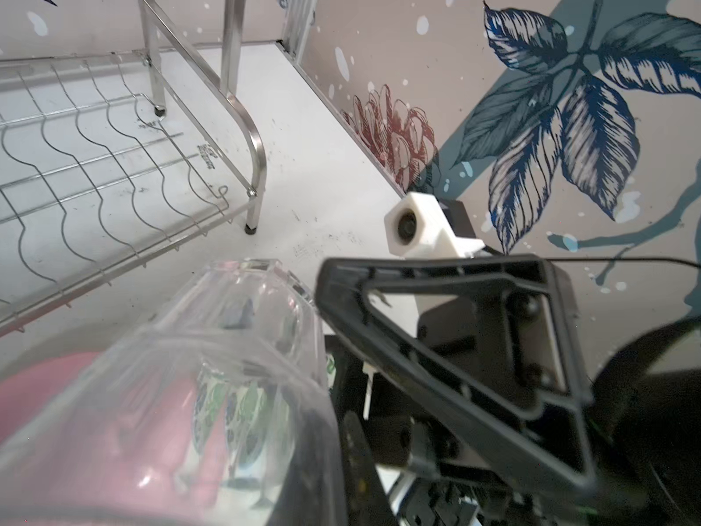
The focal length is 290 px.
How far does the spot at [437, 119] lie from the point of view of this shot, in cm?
54.6 centimeters
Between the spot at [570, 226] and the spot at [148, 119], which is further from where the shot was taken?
the spot at [570, 226]
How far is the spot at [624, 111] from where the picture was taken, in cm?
38.8 centimeters
